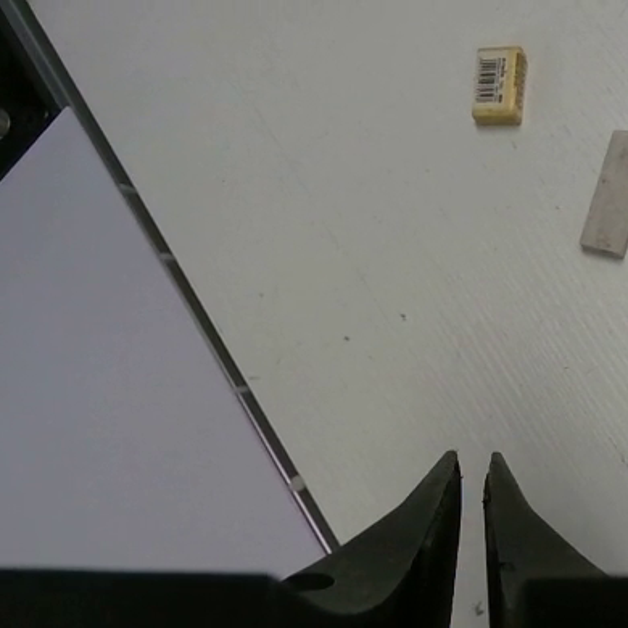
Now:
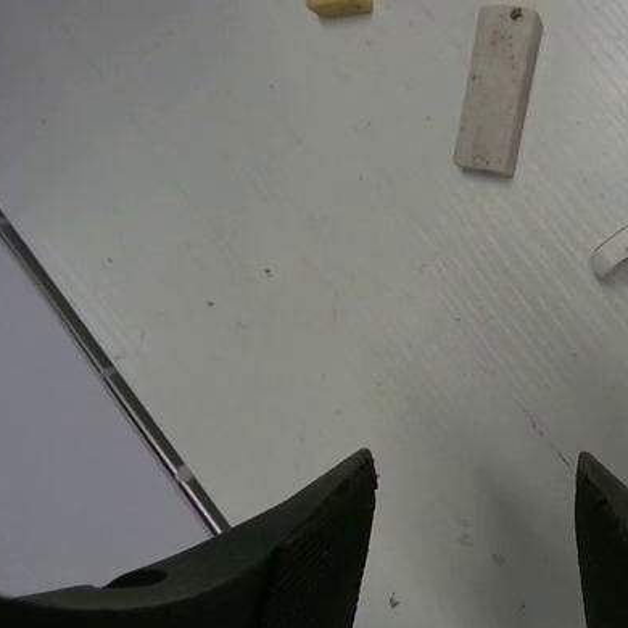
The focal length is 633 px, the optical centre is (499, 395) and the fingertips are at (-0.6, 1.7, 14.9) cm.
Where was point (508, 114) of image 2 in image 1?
out of view
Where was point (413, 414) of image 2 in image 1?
[517, 443]
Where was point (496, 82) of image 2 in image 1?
[621, 186]
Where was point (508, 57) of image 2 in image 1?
out of view
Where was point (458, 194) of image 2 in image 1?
[576, 267]
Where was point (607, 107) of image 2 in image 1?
out of view
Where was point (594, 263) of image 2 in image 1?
out of view
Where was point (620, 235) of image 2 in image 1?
out of view
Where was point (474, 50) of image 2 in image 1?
[605, 161]
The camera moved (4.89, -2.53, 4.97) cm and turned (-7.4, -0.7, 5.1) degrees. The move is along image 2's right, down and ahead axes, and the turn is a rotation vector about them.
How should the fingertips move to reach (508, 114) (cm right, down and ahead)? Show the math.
In image 1: out of view, so can't triangulate
Depth ≈ 22.1 cm
Right of the camera = (x - centre x) · depth / focal length = (508 - 499) · 22.1 / 633 = 0.3 cm
Down from the camera = (y - centre y) · depth / focal length = (114 - 395) · 22.1 / 633 = -9.8 cm
From the fingertips = (right, down, depth) - fingertips = (0.3, -9.8, 22.1) - (-0.6, 1.7, 14.9) = (0.9, -11.5, 7.2) cm
Would closing now pinch that exact spot? no
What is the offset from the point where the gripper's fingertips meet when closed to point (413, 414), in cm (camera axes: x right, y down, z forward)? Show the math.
In image 1: (517, 443)
Lens distortion: small
Corrected for the turn = (517, 443) rotated by (7.4, 0.7, -5.1) degrees = (525, 359)
Shift in x = 525 - 413 = 112 px
Pixels from centre = 525 - 499 = 26 px
Depth = (focal length · move right - pixels from centre · move ahead) / shift = (633 · 4.89 - 26 · 4.97) / 112 = (3095.37 - 129.22) / 112 = 2966.15 / 112 = 26.5 cm
Right of the camera = (x - centre x) · depth / focal length = (413 - 499) · 26.5 / 633 = -3.6 cm
Down from the camera = (y - centre y) · depth / focal length = (414 - 395) · 26.5 / 633 = 0.8 cm
From the fingertips = (right, down, depth) - fingertips = (-3.6, 0.8, 26.5) - (-0.6, 1.7, 14.9) = (-3.0, -0.9, 11.6) cm
Would closing now pinch that exact spot? no
